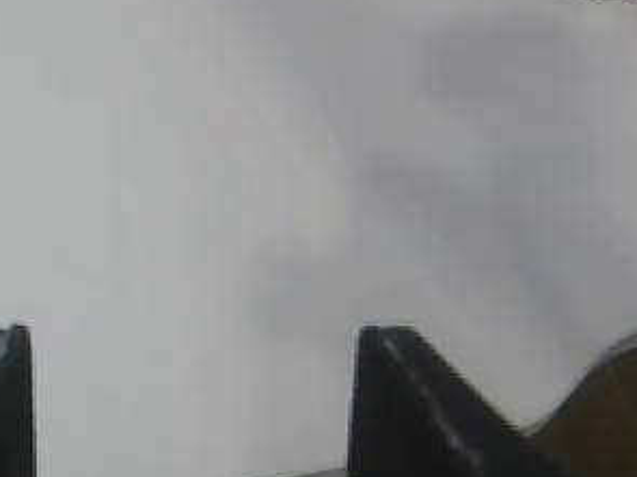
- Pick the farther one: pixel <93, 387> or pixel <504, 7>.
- pixel <504, 7>
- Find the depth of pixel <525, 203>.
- 40.7 cm
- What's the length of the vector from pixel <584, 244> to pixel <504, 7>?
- 11.6 cm
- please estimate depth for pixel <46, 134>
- 40.1 cm
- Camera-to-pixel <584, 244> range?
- 40.1 cm
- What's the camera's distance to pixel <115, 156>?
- 39.9 cm
